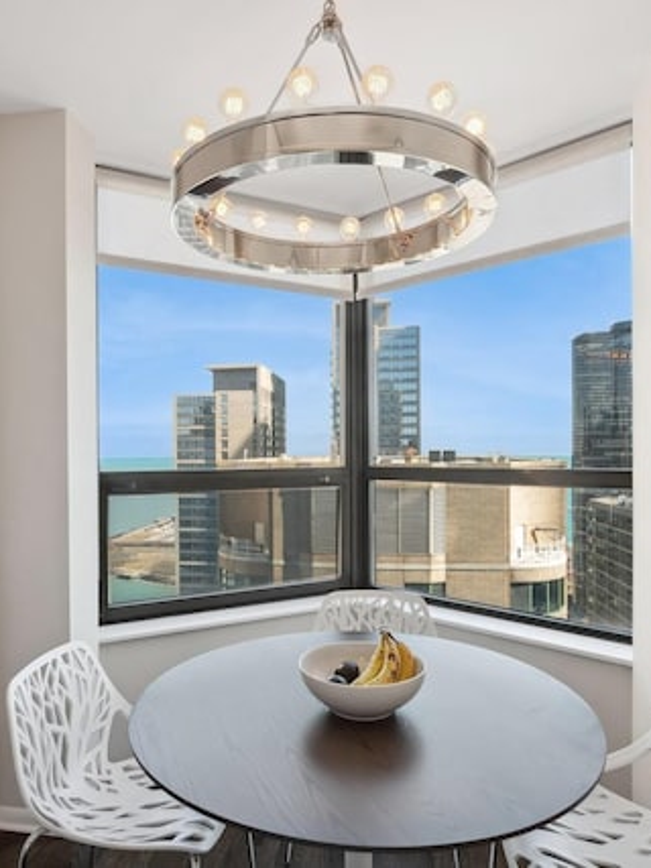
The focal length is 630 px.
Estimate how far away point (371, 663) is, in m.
1.570
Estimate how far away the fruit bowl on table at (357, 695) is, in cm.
144.2
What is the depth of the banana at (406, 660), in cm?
156.2
